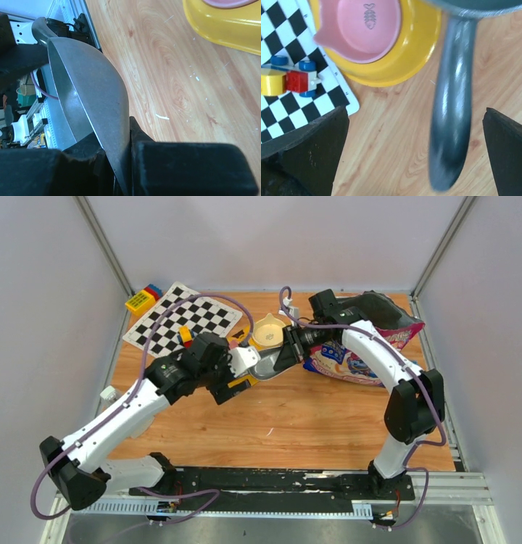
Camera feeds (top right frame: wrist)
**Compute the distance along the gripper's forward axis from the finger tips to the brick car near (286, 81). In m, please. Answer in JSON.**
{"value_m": 0.16}

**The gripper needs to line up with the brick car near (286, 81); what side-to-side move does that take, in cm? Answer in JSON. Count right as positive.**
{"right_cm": -21}

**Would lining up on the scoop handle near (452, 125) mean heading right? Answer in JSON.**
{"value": true}

